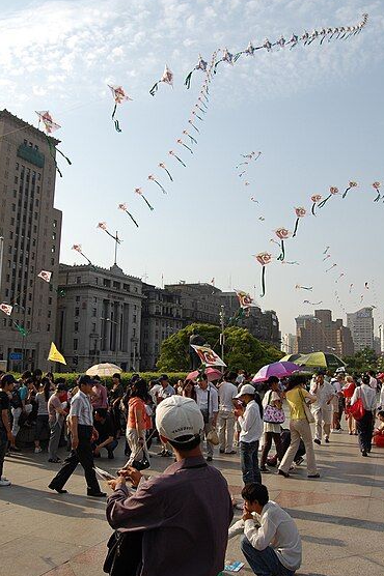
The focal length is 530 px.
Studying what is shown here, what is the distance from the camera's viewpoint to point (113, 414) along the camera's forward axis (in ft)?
36.7

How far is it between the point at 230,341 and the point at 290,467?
157ft

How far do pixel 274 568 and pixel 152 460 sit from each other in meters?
6.44

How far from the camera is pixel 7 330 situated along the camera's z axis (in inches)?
2885

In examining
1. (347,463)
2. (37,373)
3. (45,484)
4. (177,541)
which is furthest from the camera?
(37,373)

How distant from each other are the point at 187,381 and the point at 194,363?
24855 millimetres

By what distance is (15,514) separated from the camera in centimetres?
670

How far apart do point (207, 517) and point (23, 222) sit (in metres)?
81.1

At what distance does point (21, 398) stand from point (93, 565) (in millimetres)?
7851

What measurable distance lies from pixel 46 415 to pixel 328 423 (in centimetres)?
723

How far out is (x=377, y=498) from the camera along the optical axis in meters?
7.85

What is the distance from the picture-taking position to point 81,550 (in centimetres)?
539

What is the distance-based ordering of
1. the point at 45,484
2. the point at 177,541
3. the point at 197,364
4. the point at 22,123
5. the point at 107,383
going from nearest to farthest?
1. the point at 177,541
2. the point at 45,484
3. the point at 107,383
4. the point at 197,364
5. the point at 22,123

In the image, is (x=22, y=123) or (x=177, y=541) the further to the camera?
(x=22, y=123)

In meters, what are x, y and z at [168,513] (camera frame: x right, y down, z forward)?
(-0.11, 1.05, 2.45)

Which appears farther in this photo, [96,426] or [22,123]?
[22,123]

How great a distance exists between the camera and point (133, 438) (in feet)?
28.1

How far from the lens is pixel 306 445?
30.3ft

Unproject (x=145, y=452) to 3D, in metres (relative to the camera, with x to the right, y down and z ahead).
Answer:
(-0.75, 2.68, 8.56)

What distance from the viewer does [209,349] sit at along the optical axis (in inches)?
629

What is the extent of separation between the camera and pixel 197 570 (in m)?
2.47

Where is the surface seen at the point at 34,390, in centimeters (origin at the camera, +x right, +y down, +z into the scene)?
(-365, 238, 1224)

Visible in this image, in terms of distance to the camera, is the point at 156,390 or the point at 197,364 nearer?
the point at 156,390
